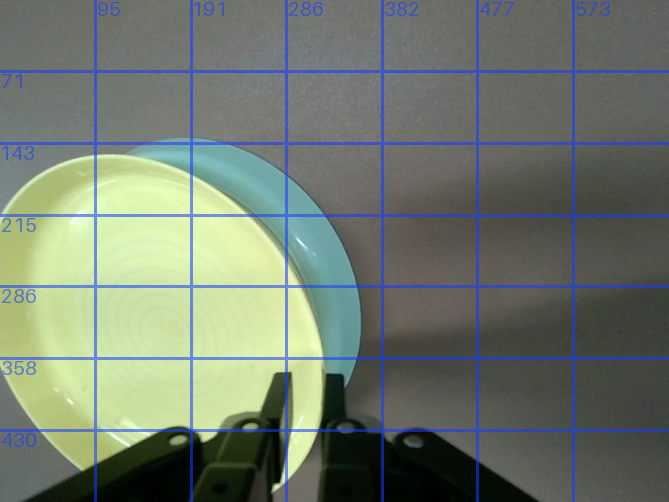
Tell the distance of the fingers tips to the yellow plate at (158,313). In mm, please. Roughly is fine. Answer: 95 mm
